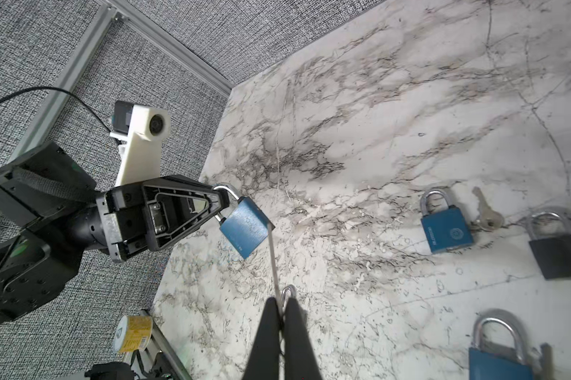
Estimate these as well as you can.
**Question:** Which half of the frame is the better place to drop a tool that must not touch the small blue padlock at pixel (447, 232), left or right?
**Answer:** Left.

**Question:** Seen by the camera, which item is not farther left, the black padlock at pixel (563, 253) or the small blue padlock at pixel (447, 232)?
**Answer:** The black padlock.

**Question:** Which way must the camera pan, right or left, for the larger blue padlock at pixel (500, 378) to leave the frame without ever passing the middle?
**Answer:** Left.

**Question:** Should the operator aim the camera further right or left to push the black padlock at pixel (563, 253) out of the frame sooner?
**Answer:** Left.

